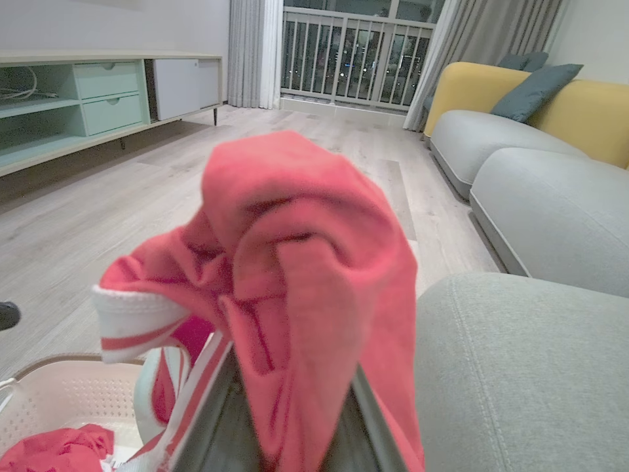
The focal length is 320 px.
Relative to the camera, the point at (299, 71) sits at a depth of 4.1 m.
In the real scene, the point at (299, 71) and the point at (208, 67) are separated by 2.0 m, point to point.
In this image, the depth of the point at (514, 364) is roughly 0.4 m.
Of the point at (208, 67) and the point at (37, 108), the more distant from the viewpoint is the point at (208, 67).
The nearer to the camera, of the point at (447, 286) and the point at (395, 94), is the point at (447, 286).
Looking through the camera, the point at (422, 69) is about 4.0 m away.
